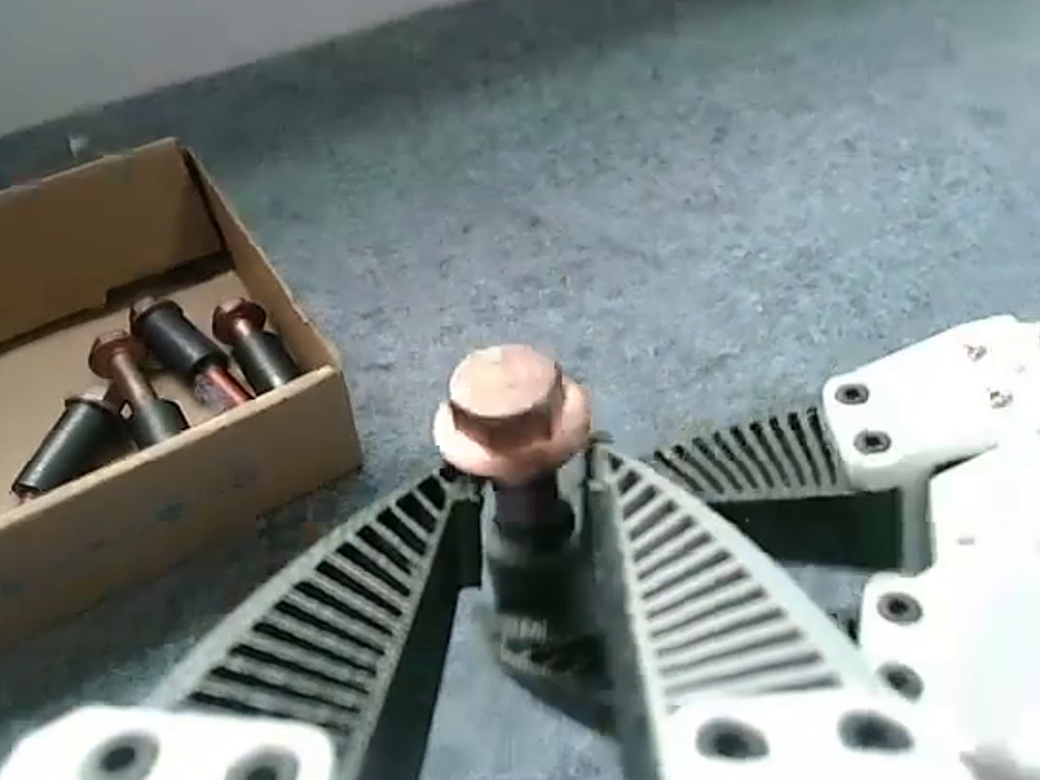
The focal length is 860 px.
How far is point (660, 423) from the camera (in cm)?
30.6
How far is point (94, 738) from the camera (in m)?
0.072
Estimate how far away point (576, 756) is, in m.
0.231
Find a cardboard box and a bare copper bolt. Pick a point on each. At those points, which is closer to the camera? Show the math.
Cardboard box: pixel (31, 270), depth ≈ 33.0 cm
Bare copper bolt: pixel (513, 419), depth ≈ 11.4 cm
Comparison: 11.4 < 33.0
Closer: bare copper bolt
